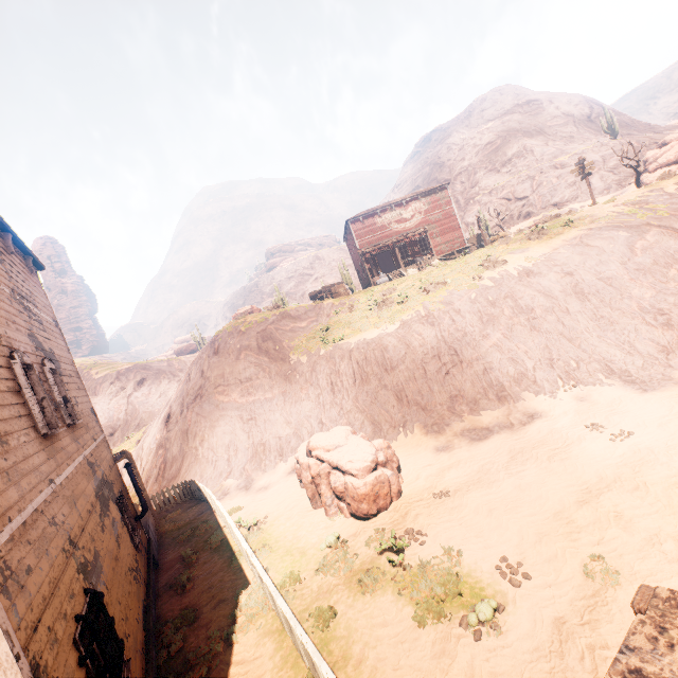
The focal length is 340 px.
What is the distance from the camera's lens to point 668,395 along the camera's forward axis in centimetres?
1084

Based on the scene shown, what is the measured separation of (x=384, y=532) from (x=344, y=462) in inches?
94.9

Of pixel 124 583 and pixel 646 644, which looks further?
pixel 124 583

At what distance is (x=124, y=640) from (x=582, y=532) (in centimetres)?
903

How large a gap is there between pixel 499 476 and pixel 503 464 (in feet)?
2.07

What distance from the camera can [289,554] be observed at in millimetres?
9836

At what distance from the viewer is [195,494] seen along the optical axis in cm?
1684

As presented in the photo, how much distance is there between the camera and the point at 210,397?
21047 mm

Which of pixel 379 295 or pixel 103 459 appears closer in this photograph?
pixel 103 459

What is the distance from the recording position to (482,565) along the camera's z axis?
7145 mm

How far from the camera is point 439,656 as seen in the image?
5773 mm

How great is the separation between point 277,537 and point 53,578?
7.52 m

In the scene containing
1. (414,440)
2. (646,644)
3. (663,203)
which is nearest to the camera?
(646,644)

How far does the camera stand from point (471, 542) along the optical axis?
7.86 metres

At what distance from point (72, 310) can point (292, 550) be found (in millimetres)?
81166

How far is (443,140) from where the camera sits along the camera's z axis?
67562mm

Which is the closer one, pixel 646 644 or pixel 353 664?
pixel 646 644

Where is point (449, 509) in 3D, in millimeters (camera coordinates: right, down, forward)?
(3051, 4686, 9344)

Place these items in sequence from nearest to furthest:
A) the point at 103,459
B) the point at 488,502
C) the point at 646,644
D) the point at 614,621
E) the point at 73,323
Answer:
the point at 646,644
the point at 614,621
the point at 488,502
the point at 103,459
the point at 73,323

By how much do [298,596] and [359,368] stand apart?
10279mm

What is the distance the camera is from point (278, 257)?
73.7m

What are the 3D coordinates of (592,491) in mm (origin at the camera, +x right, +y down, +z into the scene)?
(6034, 3616, 8062)

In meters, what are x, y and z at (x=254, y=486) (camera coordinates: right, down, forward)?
(-3.89, 6.83, 15.66)
